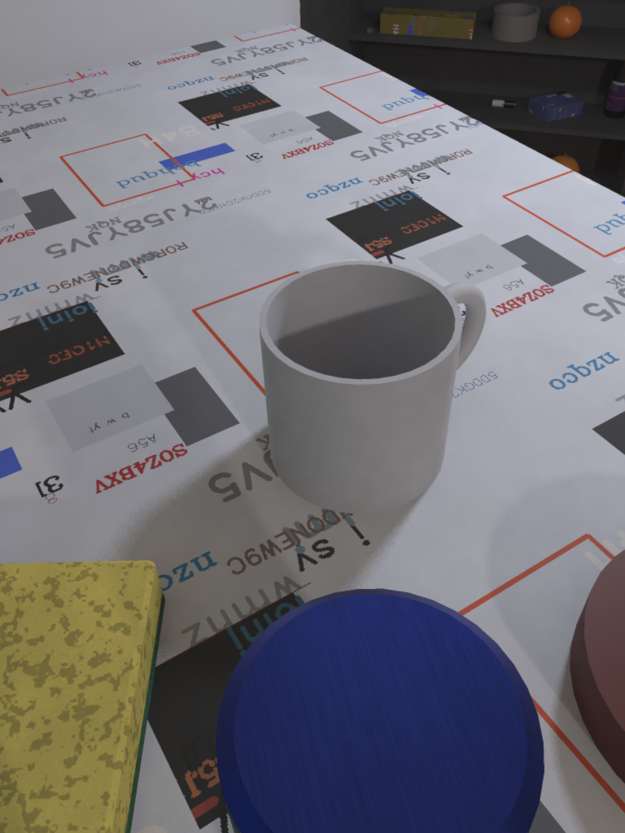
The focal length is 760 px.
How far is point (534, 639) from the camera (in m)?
0.297
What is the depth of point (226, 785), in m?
0.146
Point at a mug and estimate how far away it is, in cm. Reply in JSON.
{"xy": [363, 420], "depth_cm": 30.2}
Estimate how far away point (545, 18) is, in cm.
161.6
